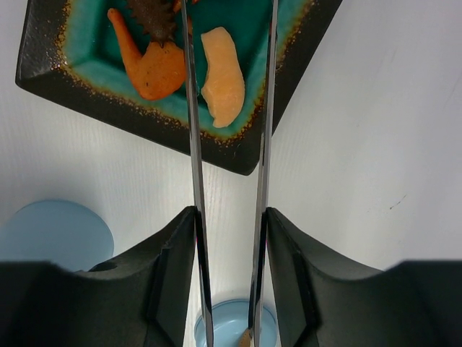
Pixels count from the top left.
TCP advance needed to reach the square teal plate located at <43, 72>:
12.1 cm.
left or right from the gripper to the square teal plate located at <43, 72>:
Left.
